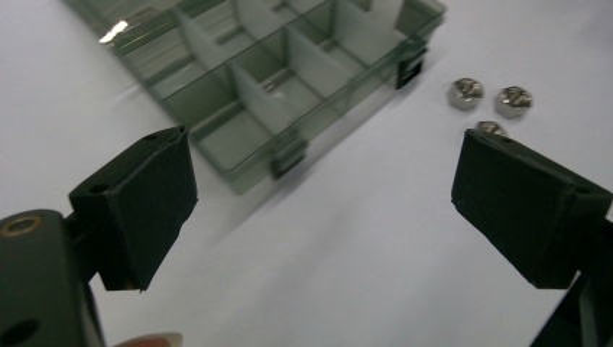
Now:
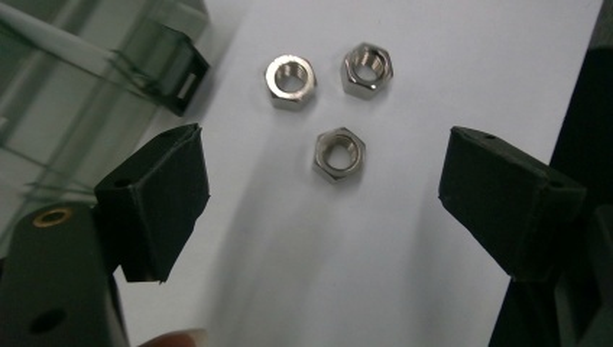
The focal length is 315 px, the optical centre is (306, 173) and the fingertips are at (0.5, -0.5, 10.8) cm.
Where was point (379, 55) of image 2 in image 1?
[523, 95]
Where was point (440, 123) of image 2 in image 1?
[553, 145]
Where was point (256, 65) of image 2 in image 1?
[445, 80]
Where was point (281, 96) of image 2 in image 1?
[461, 95]
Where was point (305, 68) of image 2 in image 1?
[479, 86]
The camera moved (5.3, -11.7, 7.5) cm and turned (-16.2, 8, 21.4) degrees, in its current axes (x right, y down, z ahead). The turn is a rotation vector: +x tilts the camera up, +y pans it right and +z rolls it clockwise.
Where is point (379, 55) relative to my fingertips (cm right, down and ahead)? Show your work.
In image 1: (523, 95)
Lens distortion: small
With the camera's turn undone = (523, 95) rotated by (16.2, -8, -21.4) degrees = (429, -72)
Parallax in y = -72 - 55 = -127 px
Pixels from centre = -72 - 173 = -245 px
Depth = (focal length * move down - pixels from centre * move ahead) / parallax = (315 * (-11.7) - (-245) * 7.5) / (-127) = (-3685.5 - (-1837.5)) / (-127) = -1848 / (-127) = 14.6 cm
Right of the camera = (x - centre x) * depth / focal length = (379 - 306) * 14.6 / 315 = 3.4 cm
Down from the camera = (y - centre y) * depth / focal length = (55 - 173) * 14.6 / 315 = -5.5 cm
From the fingertips = (right, down, depth) - fingertips = (3.4, -5.5, 14.6) - (0.5, -0.5, 10.8) = (2.9, -5.0, 3.8) cm
Between the fingers? no
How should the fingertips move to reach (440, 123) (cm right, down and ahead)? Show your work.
In image 1: (553, 145)
Lens distortion: small
With the camera's turn undone = (553, 145) rotated by (16.2, -8, -21.4) degrees = (467, -25)
Parallax in y = -25 - 123 = -148 px
Pixels from centre = -25 - 173 = -198 px
Depth = (focal length * move down - pixels from centre * move ahead) / parallax = (315 * (-11.7) - (-198) * 7.5) / (-148) = (-3685.5 - (-1485)) / (-148) = -2200.5 / (-148) = 14.9 cm
Right of the camera = (x - centre x) * depth / focal length = (440 - 306) * 14.9 / 315 = 6.3 cm
Down from the camera = (y - centre y) * depth / focal length = (123 - 173) * 14.9 / 315 = -2.4 cm
From the fingertips = (right, down, depth) - fingertips = (6.3, -2.4, 14.9) - (0.5, -0.5, 10.8) = (5.8, -1.9, 4.1) cm
Between the fingers? no
